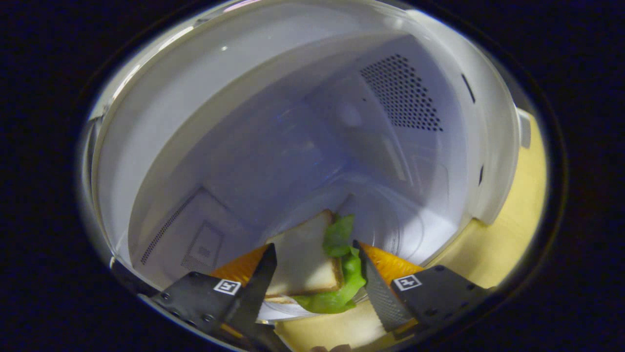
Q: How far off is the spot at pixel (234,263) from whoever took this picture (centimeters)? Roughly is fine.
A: 9 cm or so.
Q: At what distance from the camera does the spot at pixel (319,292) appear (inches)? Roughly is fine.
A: It's 3 in away.
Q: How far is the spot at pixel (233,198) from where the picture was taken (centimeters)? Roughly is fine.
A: About 25 cm.
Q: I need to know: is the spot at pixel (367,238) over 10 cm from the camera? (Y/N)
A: Y
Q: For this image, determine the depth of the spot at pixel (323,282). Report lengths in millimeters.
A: Roughly 90 mm from the viewpoint.
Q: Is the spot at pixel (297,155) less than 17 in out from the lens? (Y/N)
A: Y
